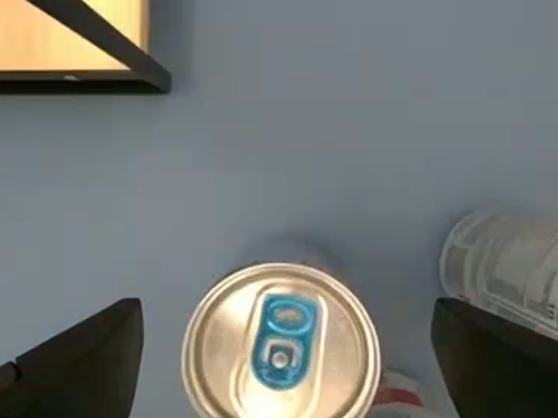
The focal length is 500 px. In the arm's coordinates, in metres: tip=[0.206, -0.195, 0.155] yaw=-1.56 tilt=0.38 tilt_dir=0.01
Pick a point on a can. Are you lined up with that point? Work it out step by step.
Can: at (279, 346)
Going straight down, the gripper lands at: (284, 314)
Error right in the image ≈ -0.001 m
Error up in the image ≈ -0.008 m
Image right, in the arm's axes = (cos(yaw), sin(yaw)) = (cos(-1.56), sin(-1.56)) = (0.011, -1.000)
Image up, in the arm's axes = (-sin(yaw), cos(yaw)) = (1.000, 0.011)
Move = error right · image right + error up · image up = -0.001 · (0.011, -1.000) + (-0.008) · (1.000, 0.011) = (-0.008, 0.001) m
Target = tip + move = (0.206, -0.195) + (-0.008, 0.001) = (0.198, -0.194) m
Length of the move = √((-0.008)² + 0.001²) = 0.008 m
Lined up (within 0.02 m)? 0.008 < 0.02, so yes
